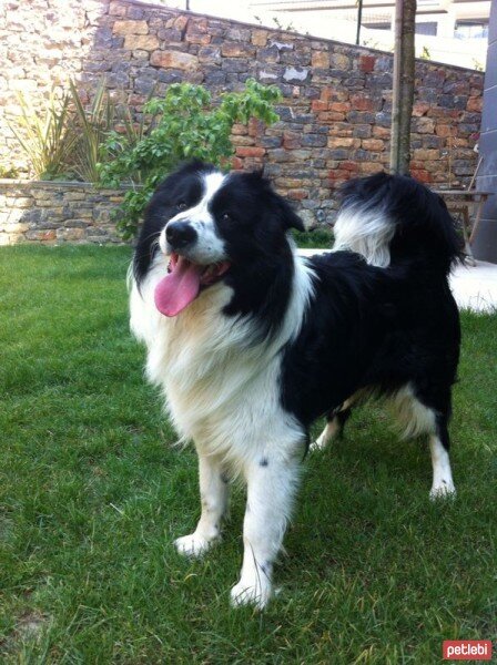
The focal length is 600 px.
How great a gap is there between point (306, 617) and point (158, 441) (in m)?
1.31

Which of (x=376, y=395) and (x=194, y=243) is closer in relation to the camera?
(x=194, y=243)

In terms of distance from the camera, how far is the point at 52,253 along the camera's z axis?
7410mm

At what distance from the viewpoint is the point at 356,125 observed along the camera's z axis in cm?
967

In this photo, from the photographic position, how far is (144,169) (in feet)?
19.9

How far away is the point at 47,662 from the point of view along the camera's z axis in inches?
62.8

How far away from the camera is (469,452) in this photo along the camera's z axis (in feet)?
9.45

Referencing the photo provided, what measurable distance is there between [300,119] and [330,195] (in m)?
1.31

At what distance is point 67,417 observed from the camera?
10.1 ft

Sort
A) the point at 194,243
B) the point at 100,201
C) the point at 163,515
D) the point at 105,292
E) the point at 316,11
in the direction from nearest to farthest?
the point at 194,243 < the point at 163,515 < the point at 105,292 < the point at 100,201 < the point at 316,11

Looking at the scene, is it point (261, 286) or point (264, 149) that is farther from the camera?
point (264, 149)

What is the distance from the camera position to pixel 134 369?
3.79 m

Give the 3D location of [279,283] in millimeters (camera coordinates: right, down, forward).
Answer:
(94, -152, 1833)

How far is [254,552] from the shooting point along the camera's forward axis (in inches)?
74.5

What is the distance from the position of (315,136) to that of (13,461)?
26.9ft

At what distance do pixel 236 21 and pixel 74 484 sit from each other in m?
8.41

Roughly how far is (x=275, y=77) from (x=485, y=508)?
328 inches

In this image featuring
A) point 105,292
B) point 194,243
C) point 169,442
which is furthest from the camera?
point 105,292

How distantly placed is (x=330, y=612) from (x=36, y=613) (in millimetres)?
881

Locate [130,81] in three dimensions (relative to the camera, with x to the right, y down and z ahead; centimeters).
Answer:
(-175, -373, 886)

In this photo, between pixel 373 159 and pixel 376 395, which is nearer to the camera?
pixel 376 395

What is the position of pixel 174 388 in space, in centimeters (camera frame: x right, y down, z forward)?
(-25, 19, 200)

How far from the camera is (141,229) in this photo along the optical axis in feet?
6.56
